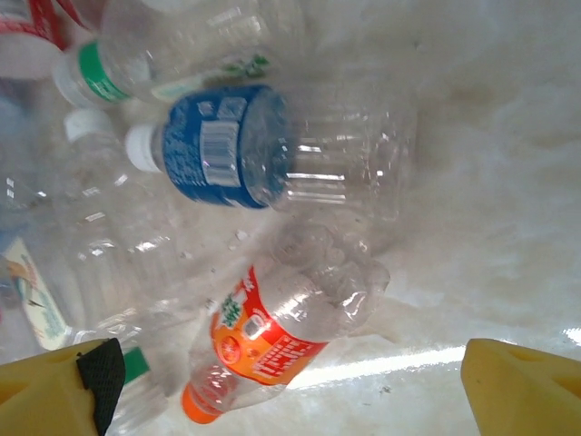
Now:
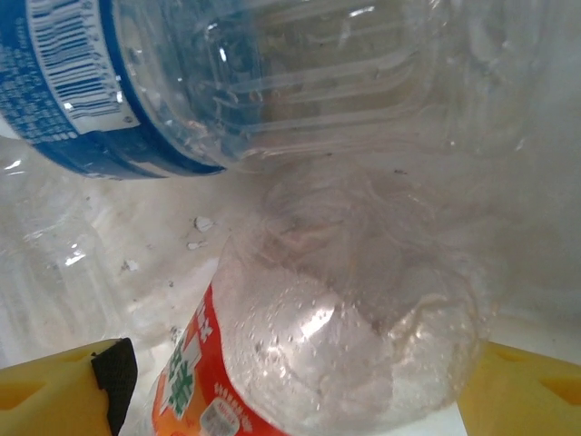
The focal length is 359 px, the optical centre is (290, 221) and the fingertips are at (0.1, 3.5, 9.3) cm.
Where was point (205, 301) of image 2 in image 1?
[249, 273]
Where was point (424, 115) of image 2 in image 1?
[355, 200]
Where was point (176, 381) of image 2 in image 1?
[228, 312]
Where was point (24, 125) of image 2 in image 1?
[179, 175]
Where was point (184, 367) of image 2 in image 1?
[234, 304]
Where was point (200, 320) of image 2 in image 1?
[245, 282]
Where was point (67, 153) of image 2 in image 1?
[195, 190]
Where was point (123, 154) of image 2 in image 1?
[224, 195]
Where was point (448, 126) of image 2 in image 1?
[365, 206]
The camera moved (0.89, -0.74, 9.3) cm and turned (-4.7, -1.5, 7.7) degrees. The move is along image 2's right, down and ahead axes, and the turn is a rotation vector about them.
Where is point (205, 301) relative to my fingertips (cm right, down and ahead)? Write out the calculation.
In image 1: (249, 273)
Lens distortion: small
Corrected for the turn = (249, 273) rotated by (4.7, 1.5, -7.7) degrees = (264, 248)
Disparity in x = 264 - 205 = 59 px
Pixels from centre = 264 - 290 = -26 px
Depth = (focal length × move right - pixels from centre × move ahead) / disparity = (359 × 0.89 - (-26) × 9.3) / 59 = (319.51 - (-241.8)) / 59 = 561.31 / 59 = 9.5 cm
Right of the camera = (x - centre x) × depth / focal length = (205 - 290) × 9.5 / 359 = -2.2 cm
Down from the camera = (y - centre y) × depth / focal length = (301 - 221) × 9.5 / 359 = 2.1 cm
From the fingertips = (right, down, depth) - fingertips = (-2.2, 2.1, 9.5) - (0.1, 3.5, 9.3) = (-2.3, -1.4, 0.2) cm
Between the fingers? maybe
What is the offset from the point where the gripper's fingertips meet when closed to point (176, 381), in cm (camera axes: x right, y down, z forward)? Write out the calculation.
In image 1: (228, 312)
Lens distortion: small
Corrected for the turn = (228, 312) rotated by (4.7, 1.5, -7.7) degrees = (249, 288)
Disparity in y = 288 - 381 = -93 px
Pixels from centre = 288 - 221 = 67 px
Depth = (focal length × move down - pixels from centre × move ahead) / disparity = (359 × (-0.74) - 67 × 9.3) / (-93) = (-265.66 - 623.1) / (-93) = -888.76 / (-93) = 9.6 cm
Right of the camera = (x - centre x) × depth / focal length = (176 - 290) × 9.6 / 359 = -3.0 cm
Down from the camera = (y - centre y) × depth / focal length = (381 - 221) × 9.6 / 359 = 4.3 cm
From the fingertips = (right, down, depth) - fingertips = (-3.0, 4.3, 9.6) - (0.1, 3.5, 9.3) = (-3.1, 0.8, 0.3) cm
Between the fingers? maybe
